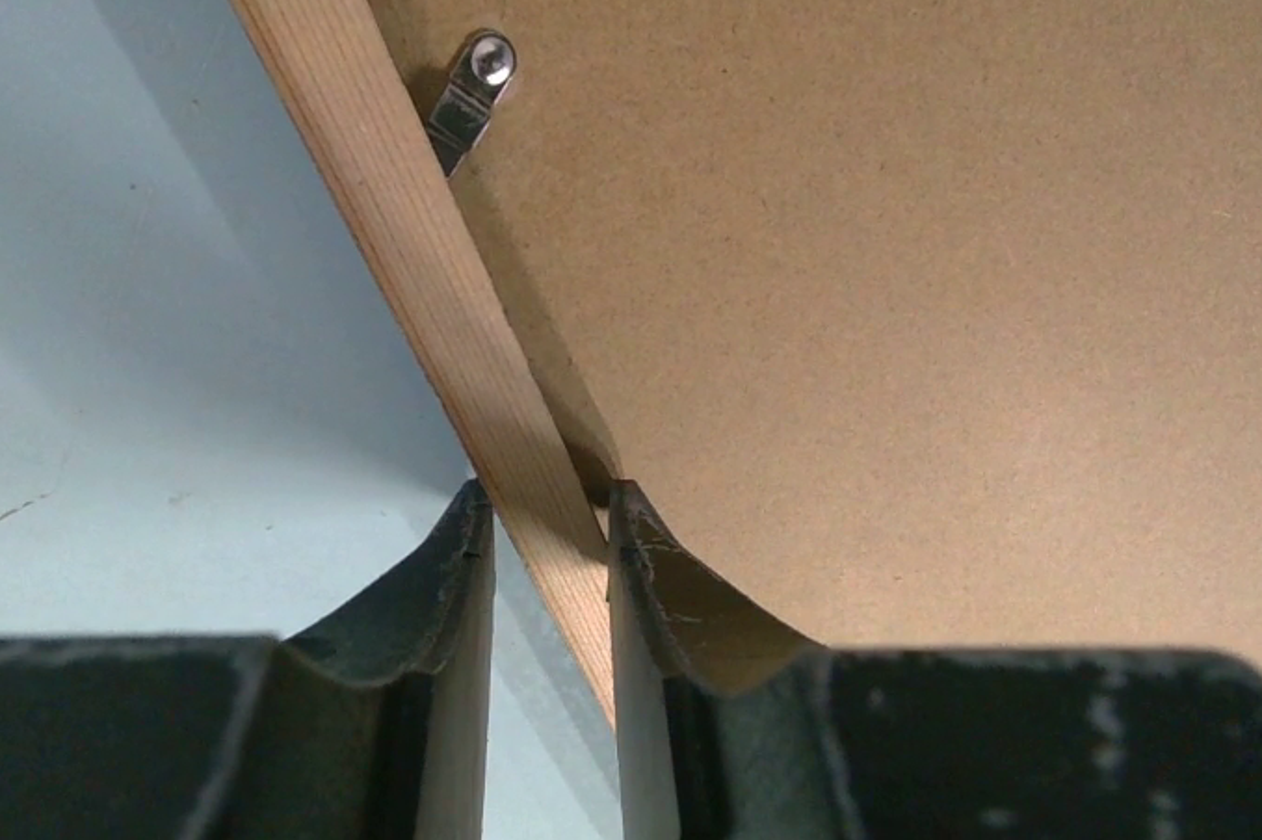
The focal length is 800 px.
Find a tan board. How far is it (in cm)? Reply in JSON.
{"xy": [904, 203], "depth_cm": 14.7}
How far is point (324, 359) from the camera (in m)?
0.14
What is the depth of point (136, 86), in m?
0.11
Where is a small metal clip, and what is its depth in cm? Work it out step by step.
Pixel: (482, 73)
Edges: (436, 156), (501, 36)
Span in the image = √((501 − 436)² + (156 − 36)²) = 136 px
True span ≈ 2.0 cm
Distance from the camera = focal length × true span ÷ span in the image = 800 × 2.0 ÷ 136 = 11.8 cm
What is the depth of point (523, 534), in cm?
11.4
